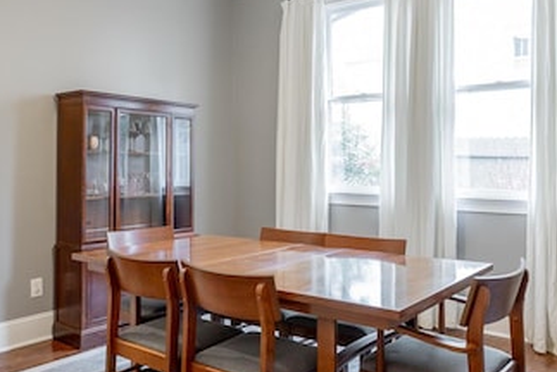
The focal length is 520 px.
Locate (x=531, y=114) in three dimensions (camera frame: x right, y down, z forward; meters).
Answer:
(1.64, -0.46, 3.36)

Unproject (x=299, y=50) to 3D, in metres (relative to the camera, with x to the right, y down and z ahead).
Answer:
(0.18, -1.15, 4.45)

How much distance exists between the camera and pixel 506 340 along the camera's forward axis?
3.56 m

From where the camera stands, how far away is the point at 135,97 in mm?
3900

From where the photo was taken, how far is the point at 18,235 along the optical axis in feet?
11.4

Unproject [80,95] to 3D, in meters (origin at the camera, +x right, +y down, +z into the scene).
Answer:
(-1.31, -0.60, 3.48)

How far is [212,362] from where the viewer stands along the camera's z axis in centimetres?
194

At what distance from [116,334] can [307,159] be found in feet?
8.22

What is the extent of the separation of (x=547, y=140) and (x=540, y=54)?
55 centimetres

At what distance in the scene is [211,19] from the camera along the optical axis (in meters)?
4.83

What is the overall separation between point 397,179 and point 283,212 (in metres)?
1.08

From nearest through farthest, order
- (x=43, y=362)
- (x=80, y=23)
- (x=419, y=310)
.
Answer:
1. (x=419, y=310)
2. (x=43, y=362)
3. (x=80, y=23)

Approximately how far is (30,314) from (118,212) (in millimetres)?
870

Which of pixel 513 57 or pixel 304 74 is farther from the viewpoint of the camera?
pixel 304 74

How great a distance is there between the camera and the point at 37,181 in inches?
140

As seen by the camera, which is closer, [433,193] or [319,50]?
[433,193]

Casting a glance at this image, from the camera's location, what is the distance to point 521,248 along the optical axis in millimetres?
3503

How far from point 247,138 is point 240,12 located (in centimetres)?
120

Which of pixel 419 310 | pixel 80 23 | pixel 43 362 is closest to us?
pixel 419 310

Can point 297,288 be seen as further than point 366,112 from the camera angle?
No

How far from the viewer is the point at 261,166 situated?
191 inches

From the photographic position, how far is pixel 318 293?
1750 mm

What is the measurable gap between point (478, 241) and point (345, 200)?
3.65ft
